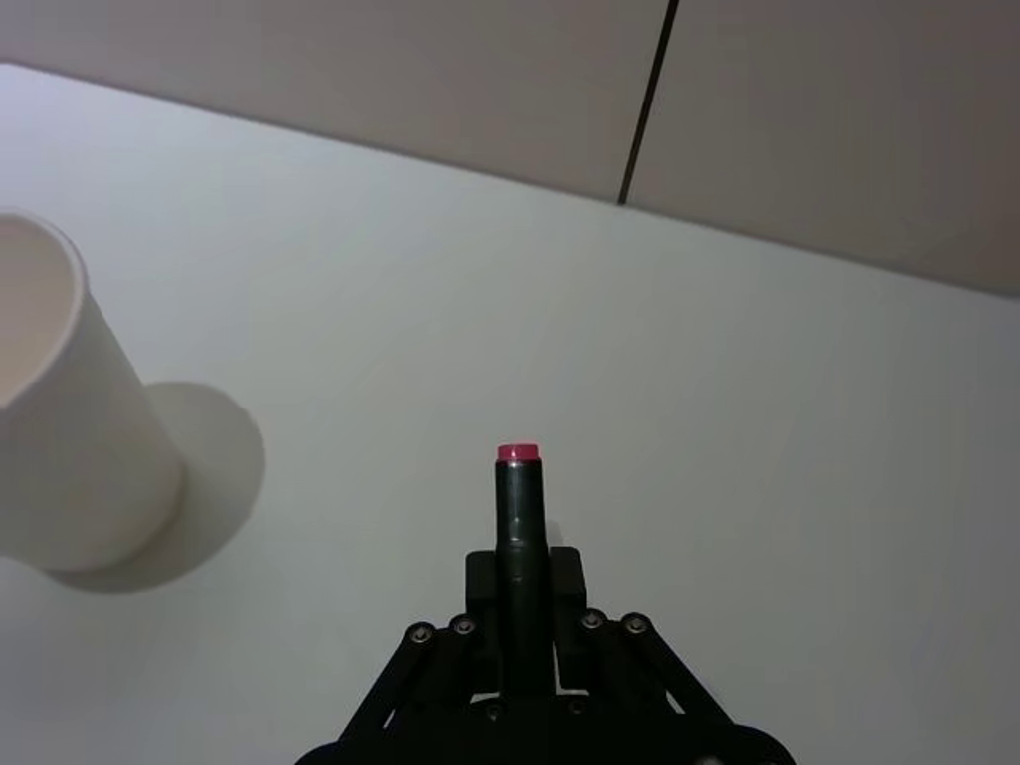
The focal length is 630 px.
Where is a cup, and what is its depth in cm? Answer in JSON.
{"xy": [64, 448], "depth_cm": 18.7}
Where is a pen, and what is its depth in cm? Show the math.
Pixel: (521, 510)
Endpoints: (497, 571), (548, 569)
Size in pixels = √((548 - 497)² + (571 - 569)²) = 51 px
True size ≈ 1.3 cm
Distance = focal length × true size / size in pixels = 630 × 1.3 / 51 = 16.1 cm
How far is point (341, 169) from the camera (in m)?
0.374
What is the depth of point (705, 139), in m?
0.328
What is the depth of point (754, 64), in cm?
28.9
